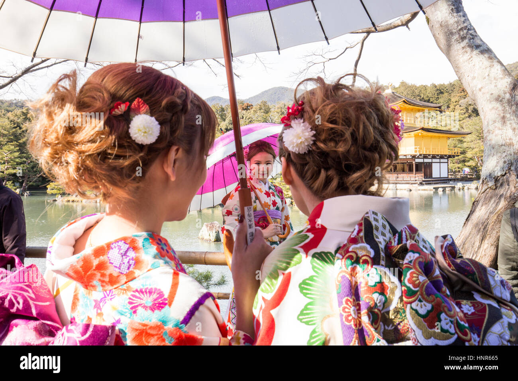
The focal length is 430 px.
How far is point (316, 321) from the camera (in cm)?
93.7
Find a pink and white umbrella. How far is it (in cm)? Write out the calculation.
Position in the image: (229, 163)
Edges: (189, 210), (269, 122)
Apparent size = √((269 − 189)² + (210 − 122)²) = 119 px
Physical size ≈ 64.5 cm
Distance = focal length × physical size / apparent size = 430 × 64.5 / 119 = 233.1 cm
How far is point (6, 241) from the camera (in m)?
1.903
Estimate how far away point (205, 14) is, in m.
1.437
